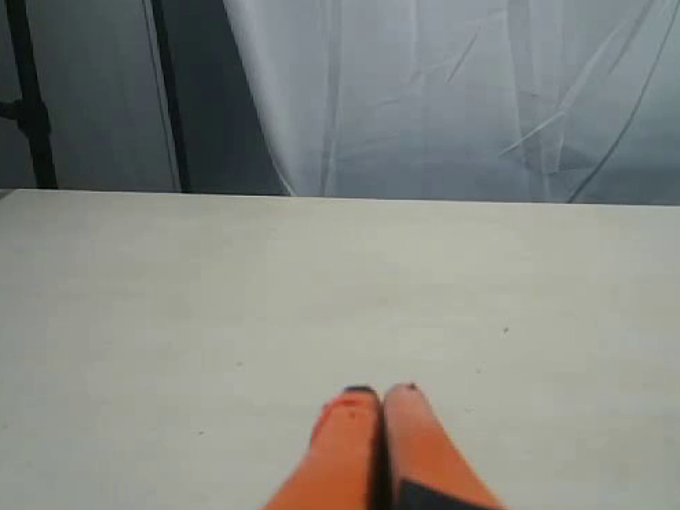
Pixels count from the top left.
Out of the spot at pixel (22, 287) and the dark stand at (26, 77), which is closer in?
The spot at pixel (22, 287).
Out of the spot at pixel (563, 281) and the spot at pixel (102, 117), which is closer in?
The spot at pixel (563, 281).
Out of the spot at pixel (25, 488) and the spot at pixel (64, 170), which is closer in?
The spot at pixel (25, 488).
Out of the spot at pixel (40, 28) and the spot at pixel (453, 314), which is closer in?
The spot at pixel (453, 314).
